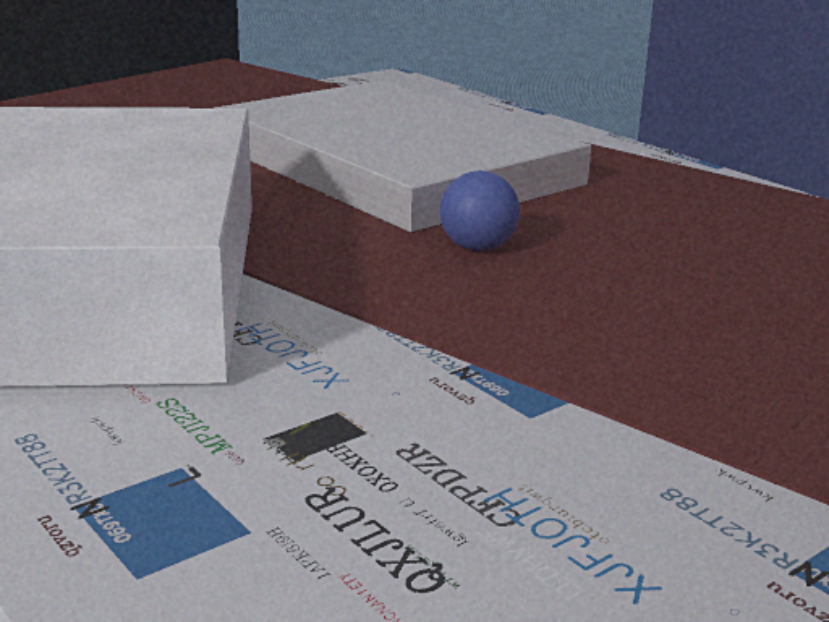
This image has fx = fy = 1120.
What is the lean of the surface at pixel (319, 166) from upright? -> 0°
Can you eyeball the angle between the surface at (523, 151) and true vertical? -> 89°
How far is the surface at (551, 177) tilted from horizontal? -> 90°
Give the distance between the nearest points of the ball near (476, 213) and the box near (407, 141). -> 0.6 inches
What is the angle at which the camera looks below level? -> 25°
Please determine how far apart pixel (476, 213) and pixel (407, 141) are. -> 5.0 inches
